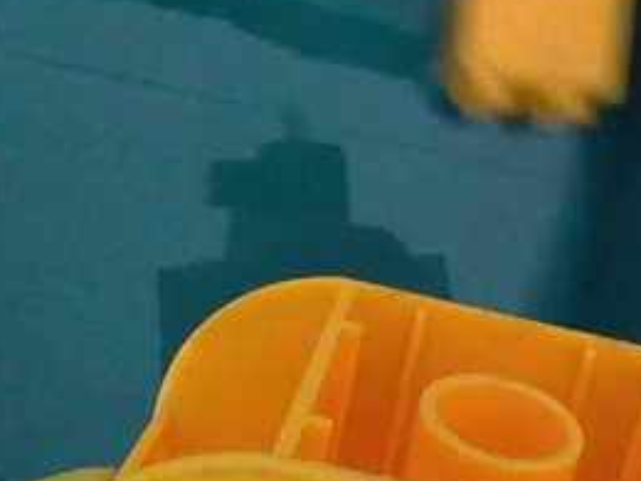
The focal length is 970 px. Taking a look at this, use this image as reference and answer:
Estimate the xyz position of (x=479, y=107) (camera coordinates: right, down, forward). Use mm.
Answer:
(34, -28, 202)

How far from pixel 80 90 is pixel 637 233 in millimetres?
122

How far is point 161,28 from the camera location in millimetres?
213

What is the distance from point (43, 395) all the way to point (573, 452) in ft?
0.513

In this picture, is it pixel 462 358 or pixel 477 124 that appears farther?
pixel 477 124

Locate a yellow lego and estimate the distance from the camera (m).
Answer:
(486, 423), 0.090 m

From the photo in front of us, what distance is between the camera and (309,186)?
21.6cm

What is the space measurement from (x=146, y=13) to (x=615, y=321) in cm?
12.0

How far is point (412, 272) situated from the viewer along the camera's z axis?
0.714 feet

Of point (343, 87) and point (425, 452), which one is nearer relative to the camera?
point (425, 452)

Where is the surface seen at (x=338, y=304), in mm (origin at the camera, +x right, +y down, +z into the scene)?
(2, 6, 97)

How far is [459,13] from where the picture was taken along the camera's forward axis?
192 millimetres

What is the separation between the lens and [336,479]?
6.3 centimetres

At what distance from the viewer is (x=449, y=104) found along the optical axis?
0.216 metres

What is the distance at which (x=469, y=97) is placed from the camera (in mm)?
201

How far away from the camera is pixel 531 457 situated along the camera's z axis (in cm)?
8.9

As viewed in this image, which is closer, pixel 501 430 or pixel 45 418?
pixel 501 430

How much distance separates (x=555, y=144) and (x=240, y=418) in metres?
0.138
